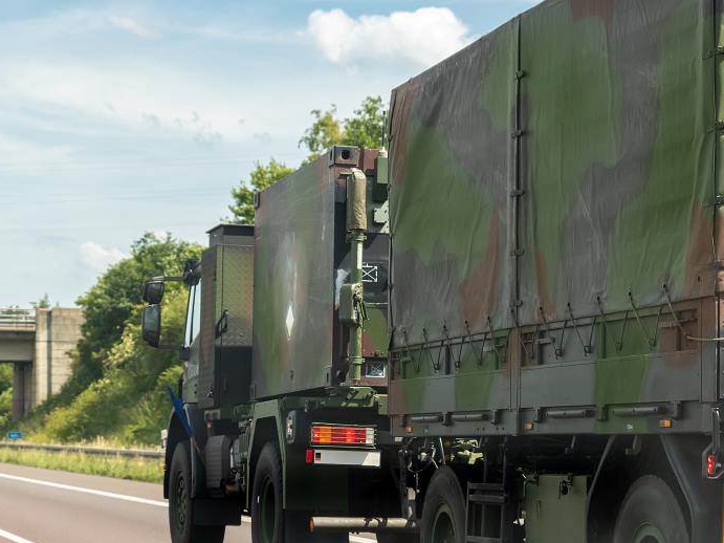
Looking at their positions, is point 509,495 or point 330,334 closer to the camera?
point 509,495

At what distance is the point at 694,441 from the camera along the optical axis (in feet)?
25.7

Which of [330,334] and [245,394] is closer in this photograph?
[330,334]

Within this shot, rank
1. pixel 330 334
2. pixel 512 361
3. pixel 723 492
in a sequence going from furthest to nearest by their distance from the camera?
1. pixel 330 334
2. pixel 512 361
3. pixel 723 492

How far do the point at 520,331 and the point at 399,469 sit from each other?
12.4 feet

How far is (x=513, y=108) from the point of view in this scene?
10226mm

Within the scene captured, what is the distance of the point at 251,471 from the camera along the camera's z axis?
15275 mm

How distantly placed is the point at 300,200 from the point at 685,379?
772 centimetres

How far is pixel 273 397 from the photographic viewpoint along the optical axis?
15.5m

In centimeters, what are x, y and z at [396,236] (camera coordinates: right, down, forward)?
(25, -26, 1240)

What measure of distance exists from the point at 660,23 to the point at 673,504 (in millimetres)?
2353

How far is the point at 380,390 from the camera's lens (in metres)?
13.9

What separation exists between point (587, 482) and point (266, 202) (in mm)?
7918

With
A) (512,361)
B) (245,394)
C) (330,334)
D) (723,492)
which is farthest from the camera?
(245,394)

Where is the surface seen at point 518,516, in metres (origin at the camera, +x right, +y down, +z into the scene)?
(0.93, 1.46, 10.13)

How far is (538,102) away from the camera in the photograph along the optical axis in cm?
990

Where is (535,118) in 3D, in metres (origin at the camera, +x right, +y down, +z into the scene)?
(1.02, -0.89, 9.92)

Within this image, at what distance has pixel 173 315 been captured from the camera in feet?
226

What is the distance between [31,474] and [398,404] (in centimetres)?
3291

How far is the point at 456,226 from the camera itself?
36.7 feet

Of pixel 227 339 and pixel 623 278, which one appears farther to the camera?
pixel 227 339

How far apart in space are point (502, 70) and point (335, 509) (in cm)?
488

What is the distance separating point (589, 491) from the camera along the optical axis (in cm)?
901
